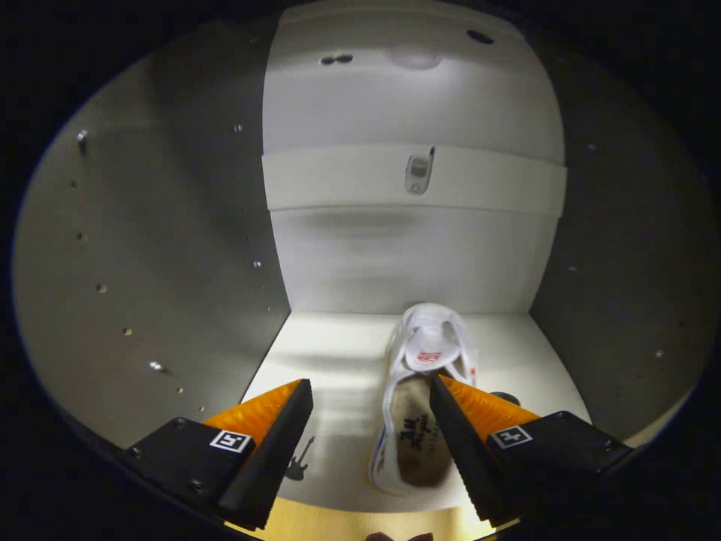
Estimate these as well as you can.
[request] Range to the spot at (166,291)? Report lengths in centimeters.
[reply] 12.0 centimeters
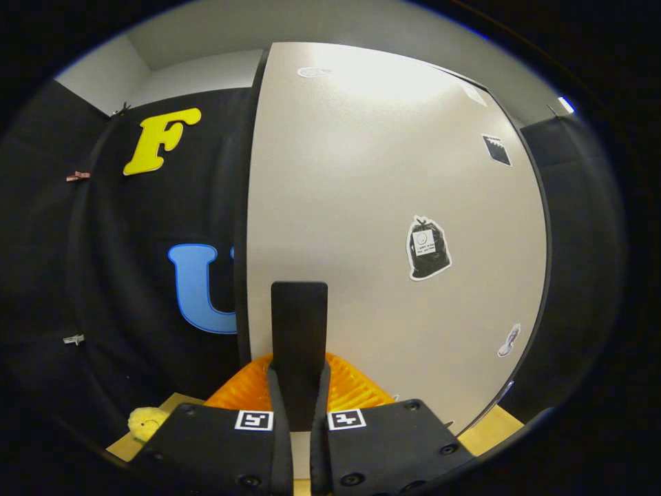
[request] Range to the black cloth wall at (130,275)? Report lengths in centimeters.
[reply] 48.8 centimeters
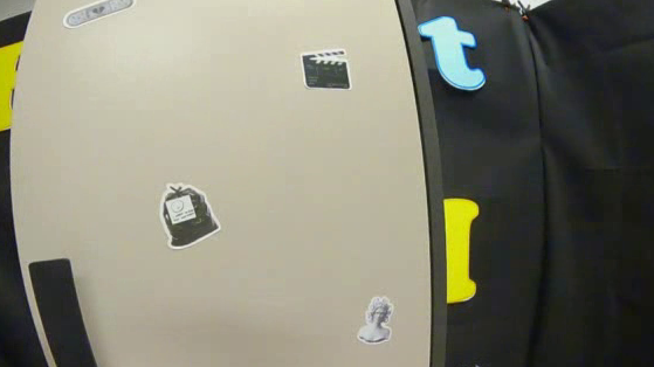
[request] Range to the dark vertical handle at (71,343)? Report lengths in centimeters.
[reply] 19.1 centimeters
